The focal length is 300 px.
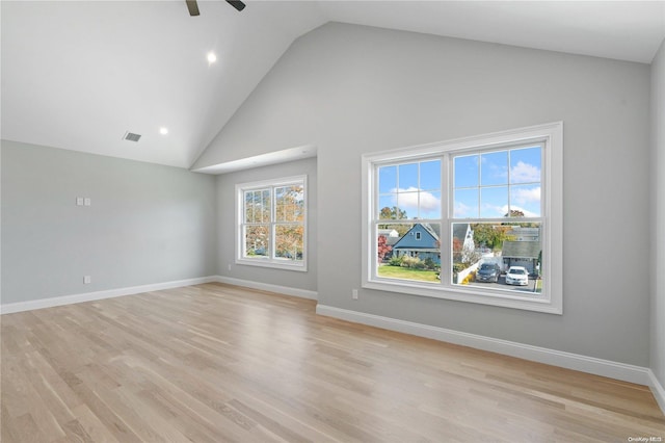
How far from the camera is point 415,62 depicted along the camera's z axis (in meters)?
3.52

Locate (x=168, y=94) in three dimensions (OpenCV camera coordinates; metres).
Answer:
(-2.56, -1.99, 4.75)

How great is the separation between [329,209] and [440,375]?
2.45 meters

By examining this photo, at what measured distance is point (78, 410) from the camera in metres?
2.07

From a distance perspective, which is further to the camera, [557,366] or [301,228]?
[301,228]

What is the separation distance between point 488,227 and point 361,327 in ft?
6.25

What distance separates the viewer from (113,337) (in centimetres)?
343

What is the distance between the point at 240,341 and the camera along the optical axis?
330 cm

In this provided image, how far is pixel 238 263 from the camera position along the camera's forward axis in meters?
6.57

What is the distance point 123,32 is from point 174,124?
1731 mm

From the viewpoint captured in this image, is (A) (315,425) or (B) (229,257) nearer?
(A) (315,425)

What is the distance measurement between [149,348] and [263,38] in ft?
14.2

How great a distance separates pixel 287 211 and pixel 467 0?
4.26 m

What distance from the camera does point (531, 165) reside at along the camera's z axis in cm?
299

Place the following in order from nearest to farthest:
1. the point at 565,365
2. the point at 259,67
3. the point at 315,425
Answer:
the point at 315,425, the point at 565,365, the point at 259,67

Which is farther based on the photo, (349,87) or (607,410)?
(349,87)

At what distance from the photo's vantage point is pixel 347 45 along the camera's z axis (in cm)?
408

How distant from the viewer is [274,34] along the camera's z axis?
14.7 ft

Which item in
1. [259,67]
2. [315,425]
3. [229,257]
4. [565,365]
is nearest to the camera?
[315,425]

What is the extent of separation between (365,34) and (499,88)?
188 cm

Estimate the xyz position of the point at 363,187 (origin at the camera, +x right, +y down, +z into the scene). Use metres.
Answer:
(0.40, -0.44, 3.95)

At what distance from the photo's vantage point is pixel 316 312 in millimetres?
4391

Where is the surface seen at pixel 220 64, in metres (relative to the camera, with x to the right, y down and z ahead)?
(-1.72, -2.40, 4.67)
